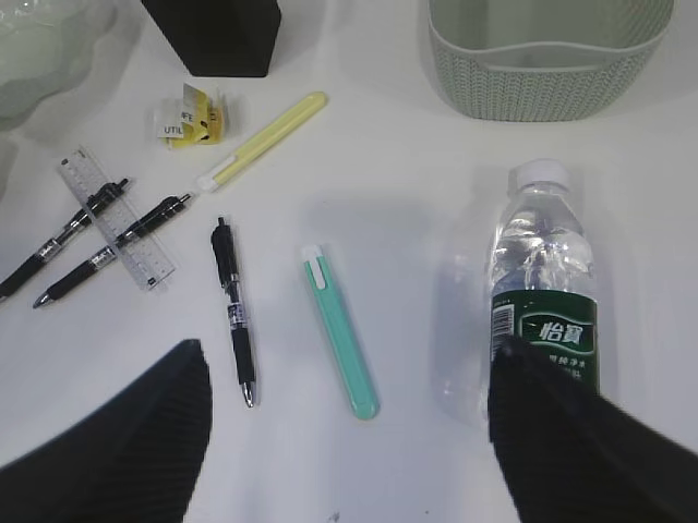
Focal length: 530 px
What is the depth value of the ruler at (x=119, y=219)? ~443mm
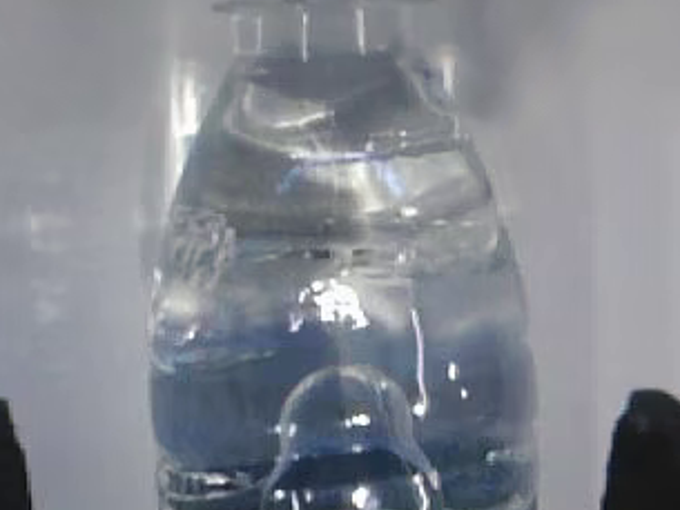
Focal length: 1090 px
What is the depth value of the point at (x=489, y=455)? ~162mm
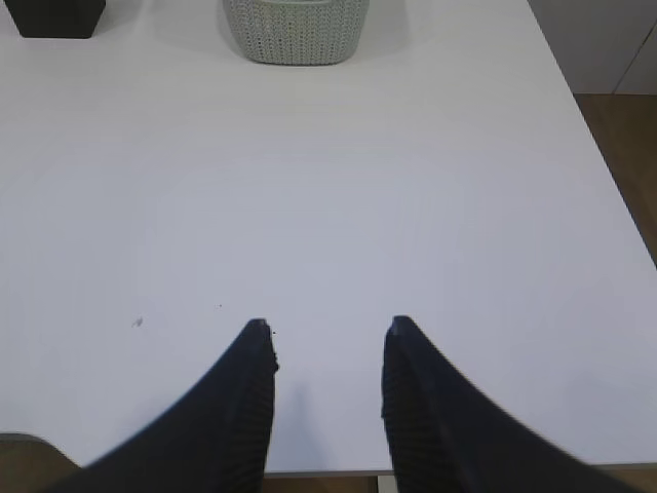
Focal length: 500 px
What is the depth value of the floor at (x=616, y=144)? ~1492mm
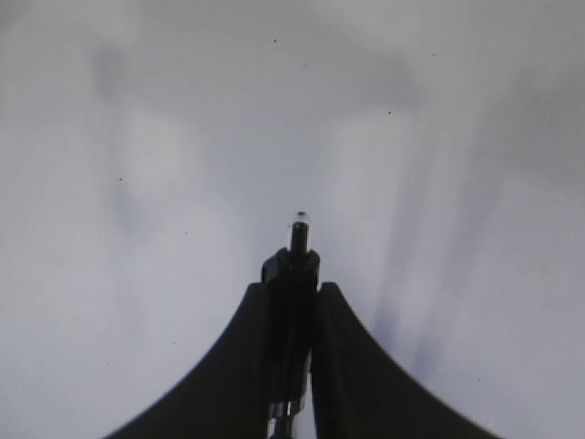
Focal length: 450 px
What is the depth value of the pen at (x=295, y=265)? ~115mm
